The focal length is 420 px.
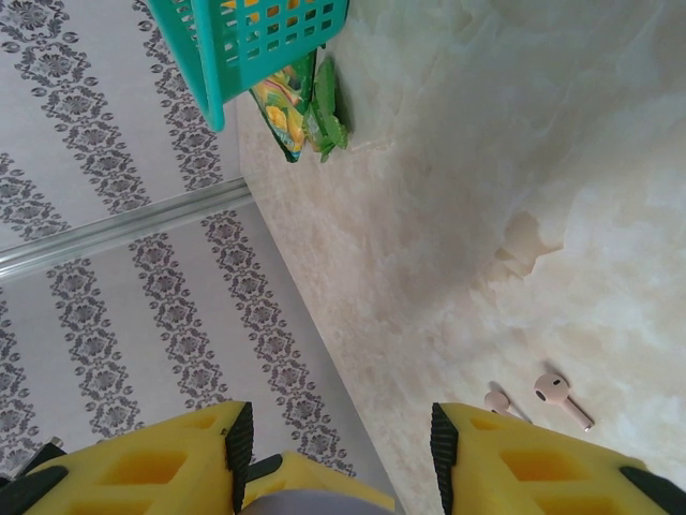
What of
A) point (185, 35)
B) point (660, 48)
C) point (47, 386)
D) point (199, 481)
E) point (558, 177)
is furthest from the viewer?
point (47, 386)

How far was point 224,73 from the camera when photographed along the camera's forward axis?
232 mm

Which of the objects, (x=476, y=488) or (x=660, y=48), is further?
(x=660, y=48)

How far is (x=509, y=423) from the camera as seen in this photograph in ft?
0.25

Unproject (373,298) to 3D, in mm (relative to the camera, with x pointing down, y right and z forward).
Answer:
(37, 30, 421)

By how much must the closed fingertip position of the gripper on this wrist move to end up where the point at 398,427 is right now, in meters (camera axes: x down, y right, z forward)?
(0.162, 0.065, 0.408)

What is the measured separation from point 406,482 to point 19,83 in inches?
26.25

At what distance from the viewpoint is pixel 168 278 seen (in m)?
0.75

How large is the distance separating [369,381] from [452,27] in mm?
436

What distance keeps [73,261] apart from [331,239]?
52.4 cm

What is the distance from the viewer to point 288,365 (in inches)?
28.67

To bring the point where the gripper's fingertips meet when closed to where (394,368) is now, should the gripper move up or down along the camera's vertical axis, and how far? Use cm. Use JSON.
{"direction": "down", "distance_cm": 7.6}

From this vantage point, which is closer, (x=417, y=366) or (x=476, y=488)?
(x=476, y=488)

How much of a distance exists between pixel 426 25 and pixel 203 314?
63.2cm

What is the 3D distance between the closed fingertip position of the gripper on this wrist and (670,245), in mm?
132

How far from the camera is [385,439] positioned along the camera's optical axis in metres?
0.57

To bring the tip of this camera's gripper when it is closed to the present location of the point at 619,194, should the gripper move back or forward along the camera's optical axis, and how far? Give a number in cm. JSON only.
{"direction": "forward", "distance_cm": 6.3}

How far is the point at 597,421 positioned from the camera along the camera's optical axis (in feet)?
0.68

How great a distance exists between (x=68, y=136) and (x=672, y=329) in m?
0.66

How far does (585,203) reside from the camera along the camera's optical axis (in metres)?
0.17

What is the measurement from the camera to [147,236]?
0.77 meters

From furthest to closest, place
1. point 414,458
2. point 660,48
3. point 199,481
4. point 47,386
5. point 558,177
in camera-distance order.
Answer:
point 47,386, point 414,458, point 558,177, point 660,48, point 199,481

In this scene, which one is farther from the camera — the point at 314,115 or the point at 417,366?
the point at 417,366

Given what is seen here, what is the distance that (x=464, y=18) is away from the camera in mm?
191

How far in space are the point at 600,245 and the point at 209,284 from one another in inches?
26.87

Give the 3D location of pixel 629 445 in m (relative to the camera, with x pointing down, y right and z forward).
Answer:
(0.086, 0.134, 0.195)

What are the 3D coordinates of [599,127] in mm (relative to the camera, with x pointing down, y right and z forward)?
(-50, 94, 153)
